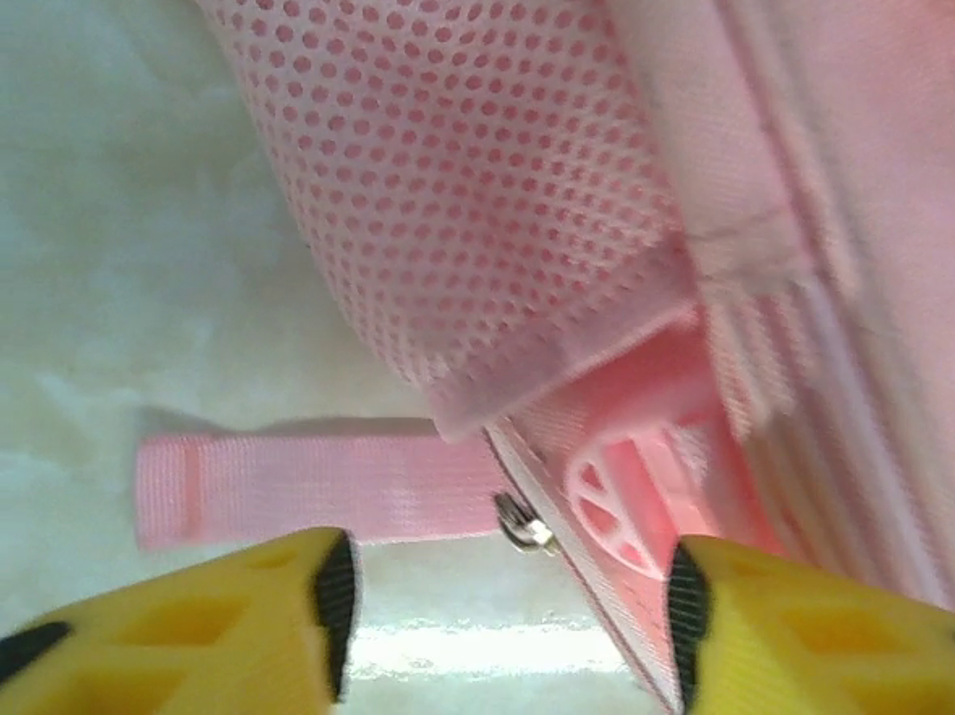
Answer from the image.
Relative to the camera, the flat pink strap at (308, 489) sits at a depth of 15.3 centimetres.
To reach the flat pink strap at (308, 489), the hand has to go left.
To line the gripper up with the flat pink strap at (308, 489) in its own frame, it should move 4.9 centimetres left and 2.9 centimetres down.
